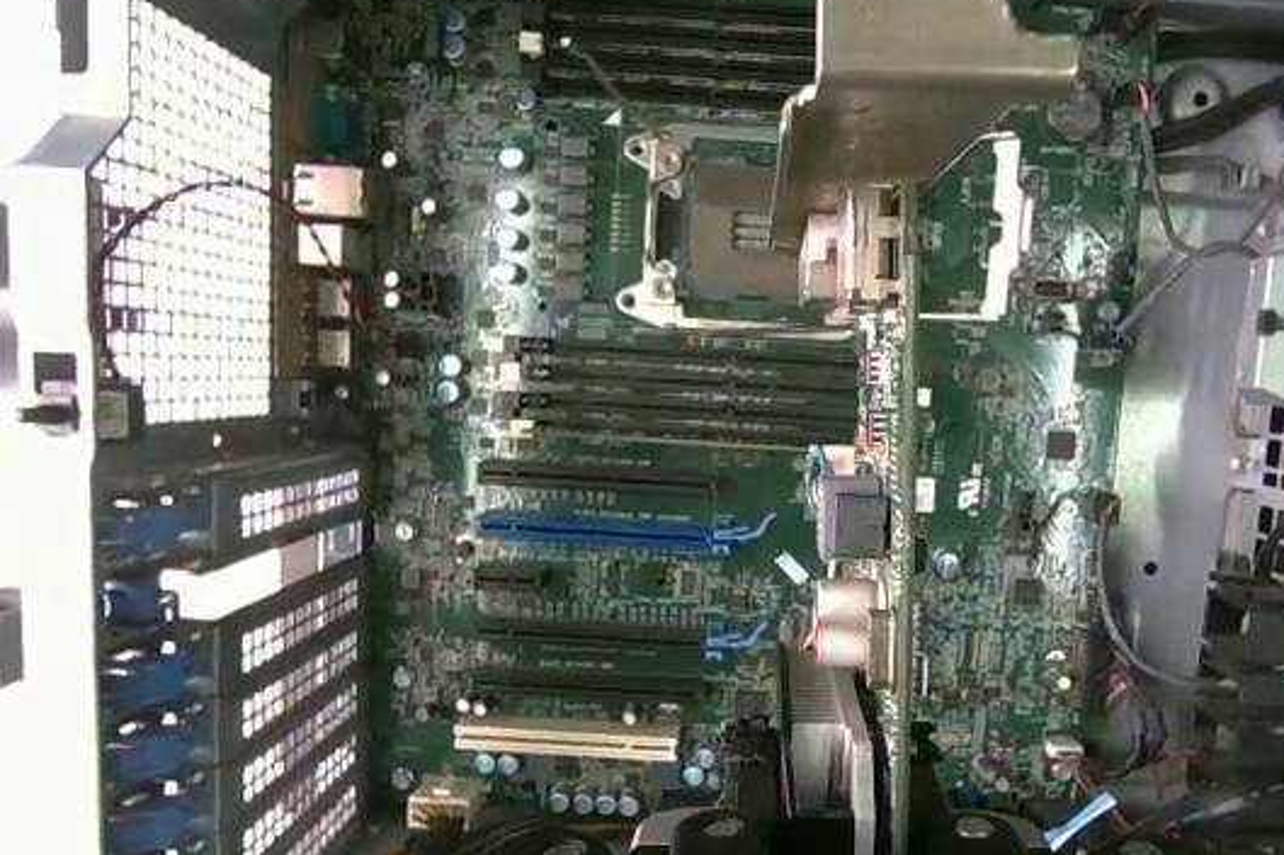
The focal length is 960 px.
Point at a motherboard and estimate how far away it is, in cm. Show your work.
Position in the image: (671, 470)
Endpoints: (370, 378), (1111, 435)
Size in pixels = sqrt((1111 - 370)^2 + (435 - 378)^2) = 743 px
Actual size: about 28.1 cm
Depth = focal length * actual size / size in pixels = 960 * 28.1 / 743 = 36.3 cm
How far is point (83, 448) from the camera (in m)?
0.216
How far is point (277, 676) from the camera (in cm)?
30.0
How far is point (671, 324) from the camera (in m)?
0.360
